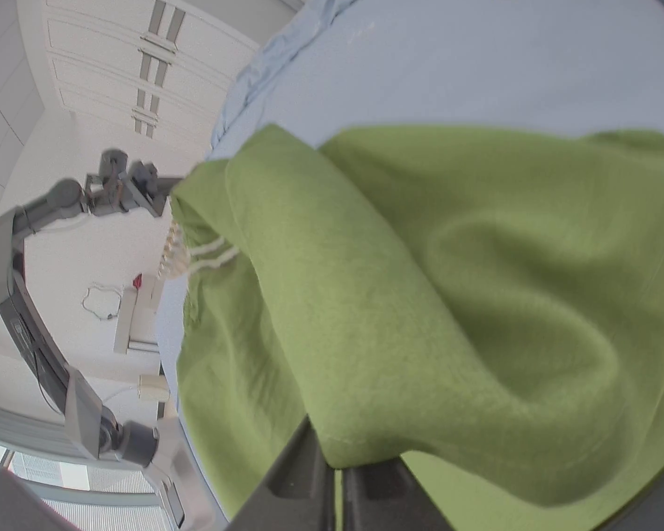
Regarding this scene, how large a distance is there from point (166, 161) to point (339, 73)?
100.42 inches

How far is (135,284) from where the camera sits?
252.8 cm

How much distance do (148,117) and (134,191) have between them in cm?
199.8

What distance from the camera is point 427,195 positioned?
0.118m

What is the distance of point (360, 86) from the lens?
22.8 centimetres

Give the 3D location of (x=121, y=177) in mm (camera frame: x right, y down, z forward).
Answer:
(-366, -160, 329)

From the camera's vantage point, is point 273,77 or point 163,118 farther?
point 163,118

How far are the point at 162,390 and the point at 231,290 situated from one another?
342.2 cm

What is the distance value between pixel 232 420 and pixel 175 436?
1.101 feet

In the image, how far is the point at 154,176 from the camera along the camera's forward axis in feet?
1.157

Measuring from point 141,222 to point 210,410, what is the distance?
3.103m

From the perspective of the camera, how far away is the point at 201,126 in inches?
64.75

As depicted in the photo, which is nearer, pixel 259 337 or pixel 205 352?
pixel 259 337

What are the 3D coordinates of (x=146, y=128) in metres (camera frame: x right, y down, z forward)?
(-1.629, -1.235, 1.661)

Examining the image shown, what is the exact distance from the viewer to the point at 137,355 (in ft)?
8.412

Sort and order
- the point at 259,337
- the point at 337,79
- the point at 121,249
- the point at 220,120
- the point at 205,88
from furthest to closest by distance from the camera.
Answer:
the point at 121,249
the point at 205,88
the point at 220,120
the point at 337,79
the point at 259,337

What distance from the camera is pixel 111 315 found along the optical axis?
2380 mm

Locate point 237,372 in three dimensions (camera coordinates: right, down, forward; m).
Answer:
(-0.073, 0.082, 0.169)

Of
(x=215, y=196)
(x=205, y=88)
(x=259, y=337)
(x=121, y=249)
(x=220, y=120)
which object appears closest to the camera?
(x=259, y=337)

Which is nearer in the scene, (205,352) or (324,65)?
(205,352)

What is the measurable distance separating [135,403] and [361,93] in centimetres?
414.7

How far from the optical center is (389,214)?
0.425 feet

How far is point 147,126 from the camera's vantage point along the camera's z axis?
1626mm
